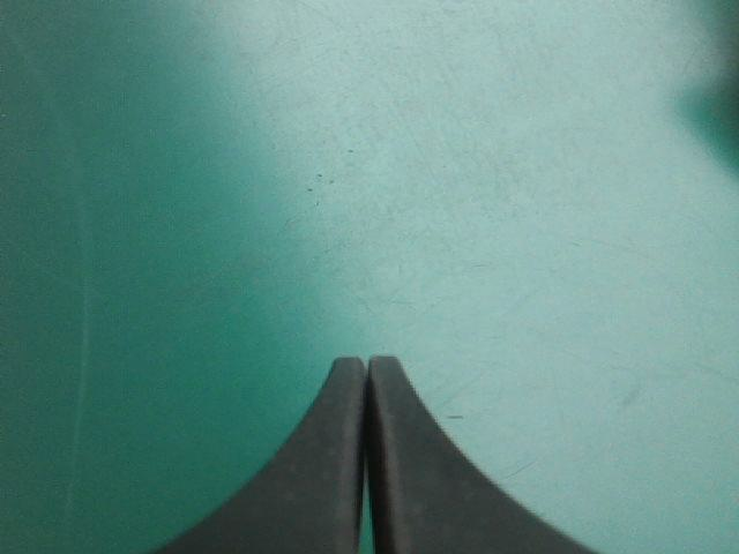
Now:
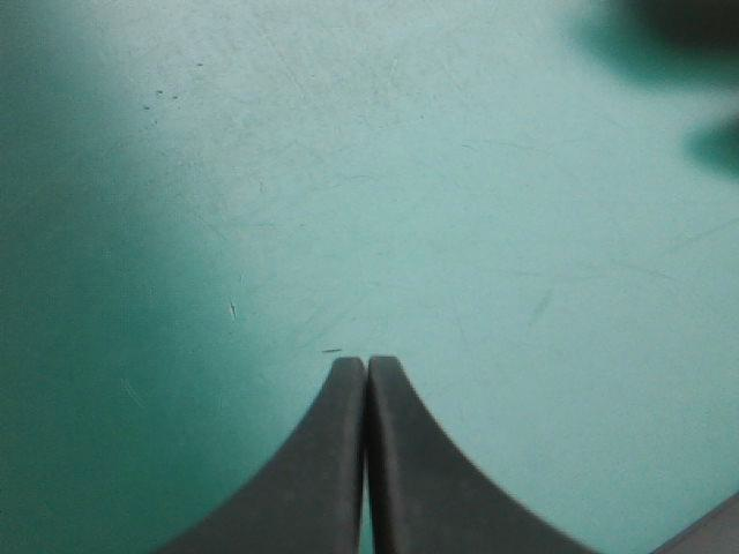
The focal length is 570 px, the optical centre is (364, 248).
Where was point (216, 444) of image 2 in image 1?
hidden
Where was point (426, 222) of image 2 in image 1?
[536, 312]
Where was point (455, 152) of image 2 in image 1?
[564, 249]
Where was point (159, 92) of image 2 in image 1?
[319, 176]
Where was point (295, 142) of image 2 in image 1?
[428, 229]
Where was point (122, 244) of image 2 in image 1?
[294, 310]
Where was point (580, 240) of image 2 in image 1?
[668, 342]
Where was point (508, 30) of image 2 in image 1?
[621, 129]
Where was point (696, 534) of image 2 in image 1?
out of view
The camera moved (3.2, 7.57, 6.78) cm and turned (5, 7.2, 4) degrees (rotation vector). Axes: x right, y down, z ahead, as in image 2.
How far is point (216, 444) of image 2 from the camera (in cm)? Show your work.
Same point in image 1: hidden, so can't triangulate
Depth: about 23.0 cm
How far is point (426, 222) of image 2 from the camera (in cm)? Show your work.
Same point in image 1: (536, 312)
Lens distortion: small
Without the rotation = (536, 312) rotated by (-5, -7.2, -4) degrees = (468, 351)
Shift in y = 351 - 222 = 129 px
Pixels from centre = 351 - 248 = 103 px
Depth = (focal length * move down - pixels from centre * move ahead) / shift = (570 * 7.57 - 103 * 6.78) / 129 = (4314.9 - 698.34) / 129 = 3616.56 / 129 = 28.0 cm
